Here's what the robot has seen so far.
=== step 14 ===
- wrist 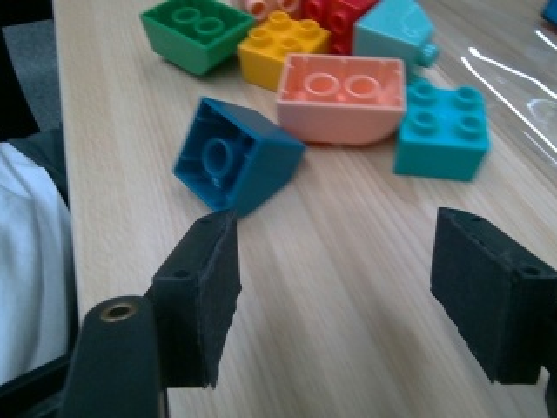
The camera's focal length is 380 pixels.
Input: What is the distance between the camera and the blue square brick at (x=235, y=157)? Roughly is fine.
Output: Around 13 cm.
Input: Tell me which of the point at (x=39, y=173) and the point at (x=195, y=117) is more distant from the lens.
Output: The point at (x=39, y=173) lies farther out.
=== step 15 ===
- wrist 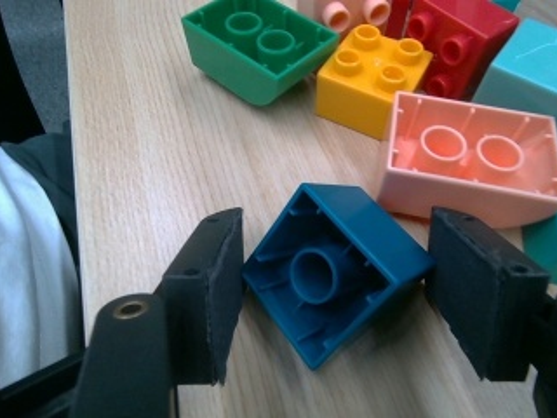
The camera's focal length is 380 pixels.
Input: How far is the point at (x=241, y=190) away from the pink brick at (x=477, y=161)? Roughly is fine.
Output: ~7 cm
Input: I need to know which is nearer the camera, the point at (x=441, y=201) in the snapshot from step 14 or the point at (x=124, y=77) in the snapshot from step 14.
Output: It's the point at (x=441, y=201) in the snapshot from step 14.
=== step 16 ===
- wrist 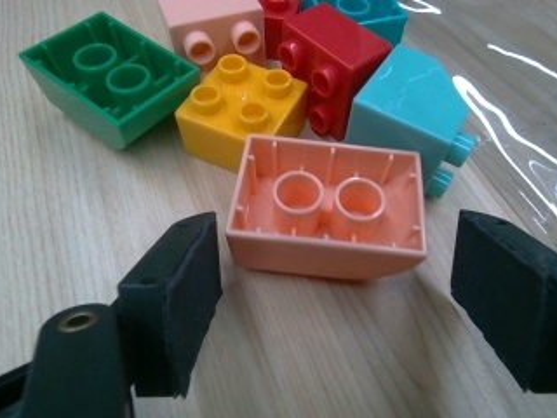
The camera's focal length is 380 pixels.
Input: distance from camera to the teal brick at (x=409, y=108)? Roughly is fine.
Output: 10 cm, roughly.
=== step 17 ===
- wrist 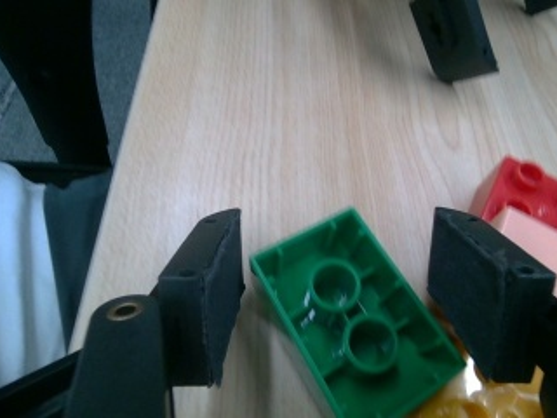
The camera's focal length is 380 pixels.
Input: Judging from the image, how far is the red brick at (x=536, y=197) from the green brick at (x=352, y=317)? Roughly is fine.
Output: Close to 7 cm.
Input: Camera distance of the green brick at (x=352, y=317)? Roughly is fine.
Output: Somewhere near 9 cm.
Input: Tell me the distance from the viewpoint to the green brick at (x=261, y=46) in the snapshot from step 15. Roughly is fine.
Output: 13 cm.
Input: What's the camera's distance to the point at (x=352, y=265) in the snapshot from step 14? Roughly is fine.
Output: The point at (x=352, y=265) in the snapshot from step 14 sits about 13 cm away.
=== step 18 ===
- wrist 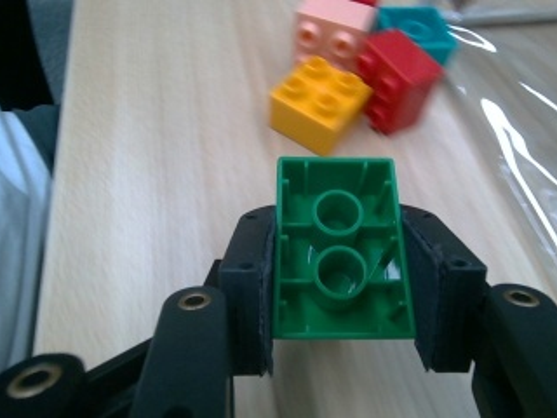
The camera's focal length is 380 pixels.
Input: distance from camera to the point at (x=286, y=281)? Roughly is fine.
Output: Its depth is about 9 cm.
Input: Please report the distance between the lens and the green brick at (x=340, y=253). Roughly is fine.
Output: The green brick at (x=340, y=253) sits about 9 cm away.
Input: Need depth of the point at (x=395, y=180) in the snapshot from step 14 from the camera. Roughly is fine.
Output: Its depth is about 15 cm.
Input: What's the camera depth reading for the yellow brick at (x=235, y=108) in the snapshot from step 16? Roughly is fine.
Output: It's 12 cm away.
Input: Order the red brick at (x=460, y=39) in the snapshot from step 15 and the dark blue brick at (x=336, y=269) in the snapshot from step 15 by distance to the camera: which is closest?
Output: It looks like the dark blue brick is nearer.
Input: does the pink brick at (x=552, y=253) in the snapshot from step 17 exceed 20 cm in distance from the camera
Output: No
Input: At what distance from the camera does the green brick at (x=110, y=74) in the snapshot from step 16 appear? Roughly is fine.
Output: About 12 cm from the camera.
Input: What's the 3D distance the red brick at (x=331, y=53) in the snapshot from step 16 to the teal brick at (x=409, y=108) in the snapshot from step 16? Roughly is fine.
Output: About 3 cm, straight-line.
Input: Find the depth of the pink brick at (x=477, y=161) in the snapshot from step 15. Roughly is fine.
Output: I'd say 10 cm.
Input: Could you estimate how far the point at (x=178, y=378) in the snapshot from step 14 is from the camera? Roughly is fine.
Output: 7 cm from the camera.
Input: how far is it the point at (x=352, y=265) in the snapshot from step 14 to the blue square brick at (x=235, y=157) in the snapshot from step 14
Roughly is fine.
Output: I get 5 cm.
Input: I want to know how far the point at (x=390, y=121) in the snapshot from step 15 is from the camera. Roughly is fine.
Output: The depth is 11 cm.
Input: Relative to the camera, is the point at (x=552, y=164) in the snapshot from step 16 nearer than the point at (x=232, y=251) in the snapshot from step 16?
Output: No
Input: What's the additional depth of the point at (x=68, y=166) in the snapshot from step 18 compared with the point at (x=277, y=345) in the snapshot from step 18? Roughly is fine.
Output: Around 3 cm deeper.
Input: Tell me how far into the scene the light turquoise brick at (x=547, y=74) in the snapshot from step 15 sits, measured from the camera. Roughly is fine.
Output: It's about 11 cm away.
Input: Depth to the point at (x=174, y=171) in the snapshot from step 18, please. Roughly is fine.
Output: The camera is 16 cm from the point at (x=174, y=171) in the snapshot from step 18.
